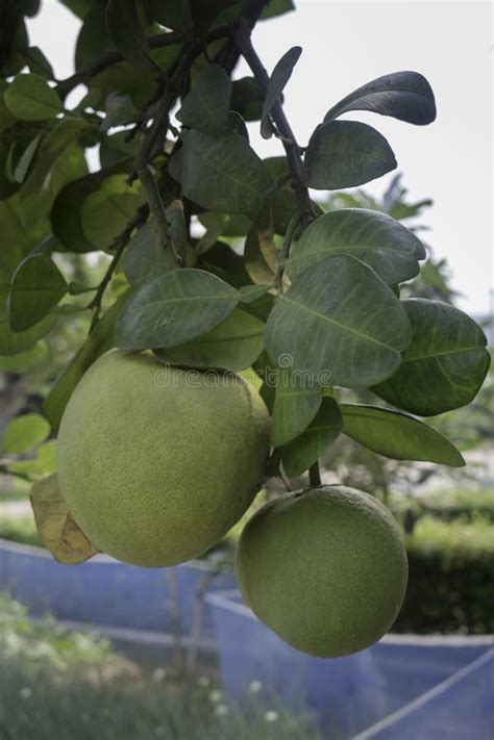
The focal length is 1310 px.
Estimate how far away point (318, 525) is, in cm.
100.6
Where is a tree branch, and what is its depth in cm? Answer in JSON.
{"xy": [276, 115], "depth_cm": 98.2}
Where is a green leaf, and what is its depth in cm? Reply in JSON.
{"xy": [339, 325], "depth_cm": 83.2}
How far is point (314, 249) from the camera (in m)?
0.898
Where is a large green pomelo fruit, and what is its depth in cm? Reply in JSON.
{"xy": [158, 456], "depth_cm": 94.2}
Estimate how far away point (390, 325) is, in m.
0.813
